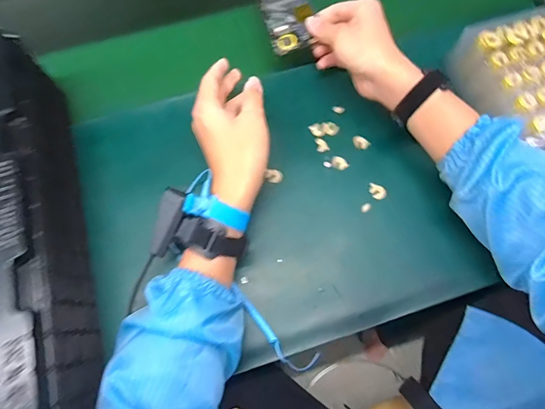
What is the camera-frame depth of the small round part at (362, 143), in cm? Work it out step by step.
Opposite edges: (352, 142), (370, 142)
Real span across the view ≈ 2.3 cm
Span in pixels = 370 - 352 = 18 px
Focal length ≈ 370 px
Distance = focal length × real span / span in pixels = 370 × 2.3 / 18 = 47.3 cm
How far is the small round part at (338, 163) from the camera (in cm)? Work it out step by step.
Opposite edges: (331, 163), (348, 163)
Real span across the view ≈ 2.2 cm
Span in pixels = 348 - 331 = 17 px
Distance = focal length × real span / span in pixels = 370 × 2.2 / 17 = 47.9 cm
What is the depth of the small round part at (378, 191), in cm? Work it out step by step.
Opposite edges: (368, 191), (386, 191)
Real span across the view ≈ 2.2 cm
Span in pixels = 386 - 368 = 18 px
Distance = focal length × real span / span in pixels = 370 × 2.2 / 18 = 45.2 cm
